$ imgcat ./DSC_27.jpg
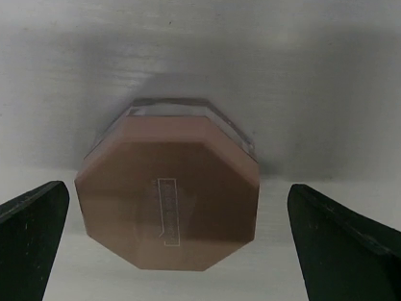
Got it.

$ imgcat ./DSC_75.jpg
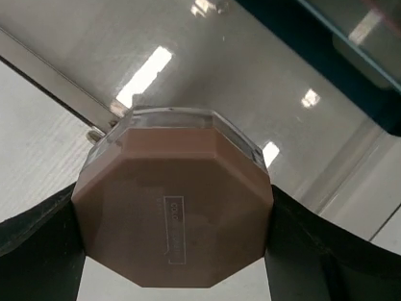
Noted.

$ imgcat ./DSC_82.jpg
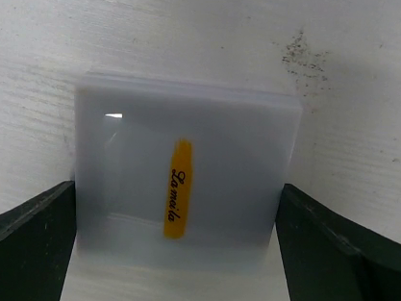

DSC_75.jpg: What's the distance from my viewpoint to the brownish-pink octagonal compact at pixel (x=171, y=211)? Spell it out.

Twelve centimetres

